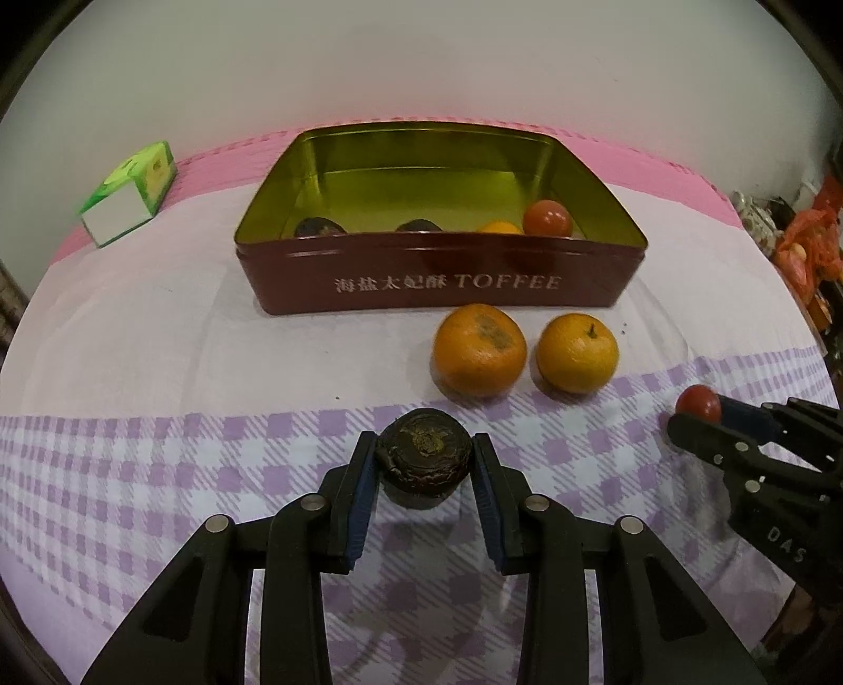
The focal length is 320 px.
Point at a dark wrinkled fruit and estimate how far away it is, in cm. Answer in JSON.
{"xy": [425, 457], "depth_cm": 10.3}
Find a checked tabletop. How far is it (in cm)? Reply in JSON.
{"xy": [158, 475], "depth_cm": 11.9}
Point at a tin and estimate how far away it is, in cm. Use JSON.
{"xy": [438, 285], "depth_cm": 16.7}
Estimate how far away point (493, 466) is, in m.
0.094
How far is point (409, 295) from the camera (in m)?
0.172
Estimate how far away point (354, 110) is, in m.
0.342
